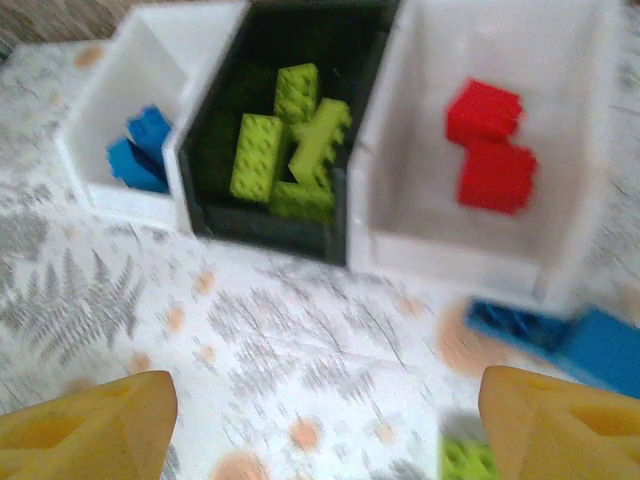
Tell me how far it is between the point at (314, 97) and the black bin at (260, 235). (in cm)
12.7 cm
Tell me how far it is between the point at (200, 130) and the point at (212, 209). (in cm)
5.4 cm
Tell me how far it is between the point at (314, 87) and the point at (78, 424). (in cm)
29.6 cm
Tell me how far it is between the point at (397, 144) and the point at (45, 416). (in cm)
23.4 cm
